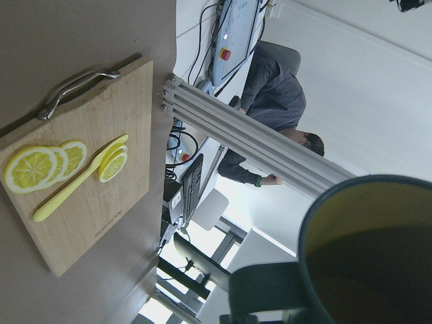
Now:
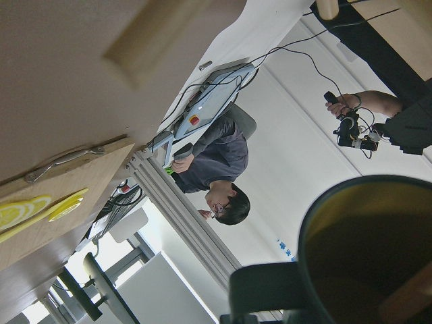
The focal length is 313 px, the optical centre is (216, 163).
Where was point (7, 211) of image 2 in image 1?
[33, 158]
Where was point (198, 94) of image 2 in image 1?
[217, 22]
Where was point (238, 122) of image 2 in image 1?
[280, 60]
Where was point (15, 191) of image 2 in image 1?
[30, 131]
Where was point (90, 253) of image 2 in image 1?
[176, 233]
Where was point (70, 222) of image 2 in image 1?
[132, 188]
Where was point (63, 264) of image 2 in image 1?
[156, 252]
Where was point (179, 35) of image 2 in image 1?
out of view
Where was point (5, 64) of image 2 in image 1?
out of view
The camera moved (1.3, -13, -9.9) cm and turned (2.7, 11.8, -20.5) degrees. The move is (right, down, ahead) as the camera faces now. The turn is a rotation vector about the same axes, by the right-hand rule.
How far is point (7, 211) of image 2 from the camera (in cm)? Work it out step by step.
In image 1: (33, 158)
Lens distortion: small
Corrected for the turn = (33, 158) rotated by (-2.7, -11.8, 20.5) degrees = (-51, 87)
Shift in y = 87 − 211 = -124 px
Pixels from centre = 87 − 163 = -76 px
Depth = (focal length × move down − pixels from centre × move ahead) / shift = (313 × (-13) − (-76) × (-9.9)) / (-124) = (-4069 − 752.4) / (-124) = -4821.4 / (-124) = 38.9 cm
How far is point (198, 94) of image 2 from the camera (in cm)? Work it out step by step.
In image 1: (217, 22)
Lens distortion: small
Corrected for the turn = (217, 22) rotated by (-2.7, -11.8, 20.5) degrees = (200, 36)
Shift in y = 36 − 94 = -58 px
Pixels from centre = 36 − 163 = -127 px
Depth = (focal length × move down − pixels from centre × move ahead) / shift = (313 × (-13) − (-127) × (-9.9)) / (-58) = (-4069 − 1257.3) / (-58) = -5326.3 / (-58) = 91.8 cm
